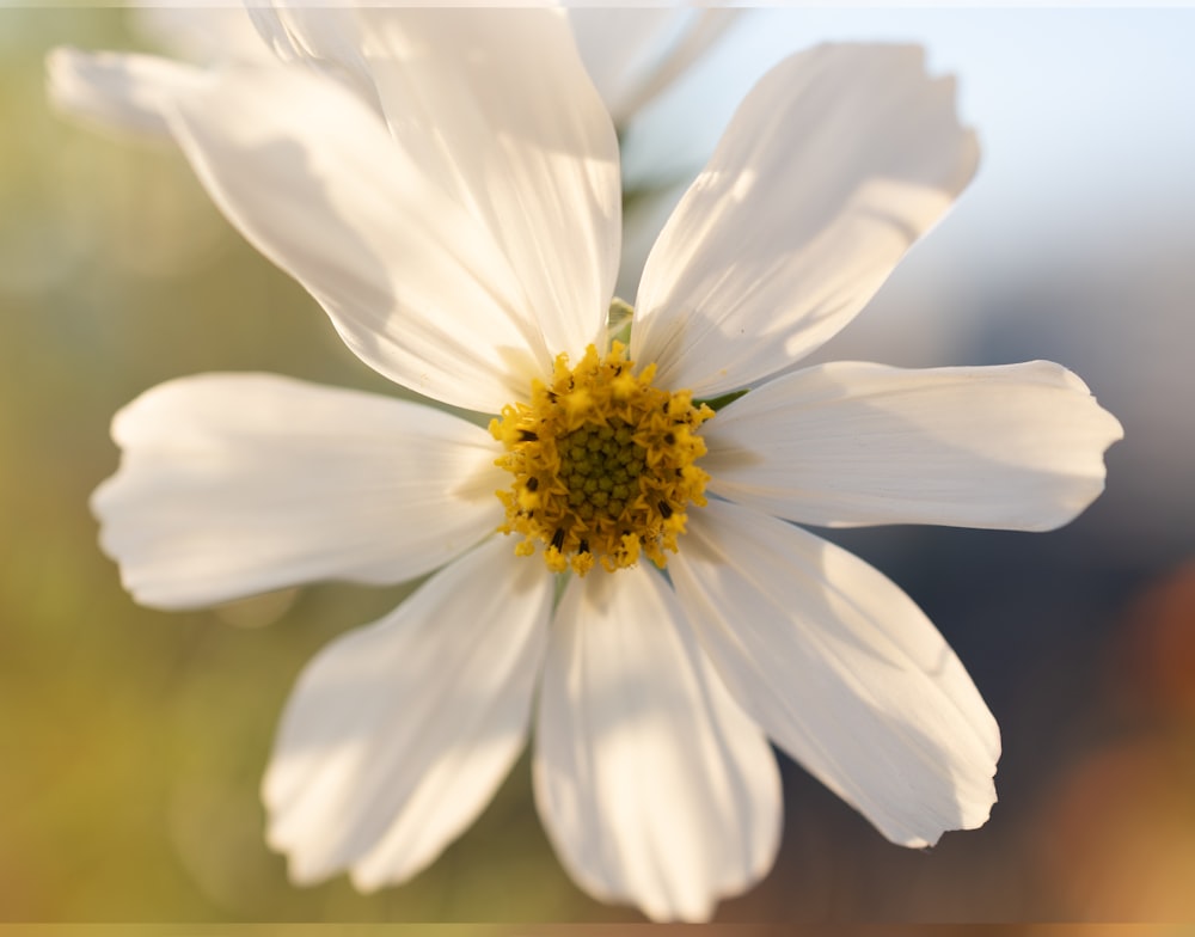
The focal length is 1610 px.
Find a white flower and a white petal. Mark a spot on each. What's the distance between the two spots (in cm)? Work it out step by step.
White flower: at (488, 332), depth ≈ 10.9 cm
White petal: at (286, 489), depth ≈ 10.3 cm
Gap across the image ≈ 1.6 cm
Depth gap = 10.9 − 10.3 = 0.6 cm
Straight-line distance = √(gap across the image² + depth gap²) = √(1.6² + 0.6²) = 1.7 cm
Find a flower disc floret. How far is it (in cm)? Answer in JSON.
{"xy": [600, 464], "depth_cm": 11.4}
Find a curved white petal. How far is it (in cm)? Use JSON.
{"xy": [913, 447], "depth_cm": 10.9}
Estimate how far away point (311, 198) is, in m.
0.098
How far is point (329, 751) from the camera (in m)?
0.101
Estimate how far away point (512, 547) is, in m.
0.115
